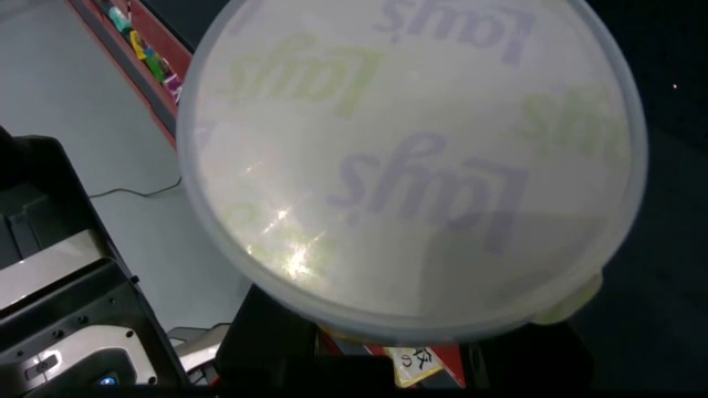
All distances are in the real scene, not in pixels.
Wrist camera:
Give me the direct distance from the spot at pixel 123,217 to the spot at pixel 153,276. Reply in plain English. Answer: The spot at pixel 123,217 and the spot at pixel 153,276 are 0.29 metres apart.
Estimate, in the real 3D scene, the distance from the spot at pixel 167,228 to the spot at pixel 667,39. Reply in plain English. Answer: The segment joining the spot at pixel 167,228 and the spot at pixel 667,39 has a length of 1.45 metres.
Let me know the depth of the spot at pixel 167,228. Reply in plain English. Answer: Seen from the camera, the spot at pixel 167,228 lies at a depth of 1.36 metres.
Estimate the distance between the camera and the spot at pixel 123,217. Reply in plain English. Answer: Along the camera's viewing axis, the spot at pixel 123,217 is 1.39 metres out.
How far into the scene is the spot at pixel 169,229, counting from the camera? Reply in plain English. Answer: The spot at pixel 169,229 is at a depth of 1.36 metres.
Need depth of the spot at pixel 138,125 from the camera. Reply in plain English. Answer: The z-distance from the camera to the spot at pixel 138,125 is 1.51 metres.
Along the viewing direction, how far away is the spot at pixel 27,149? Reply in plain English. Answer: The estimated depth of the spot at pixel 27,149 from the camera is 0.47 metres.
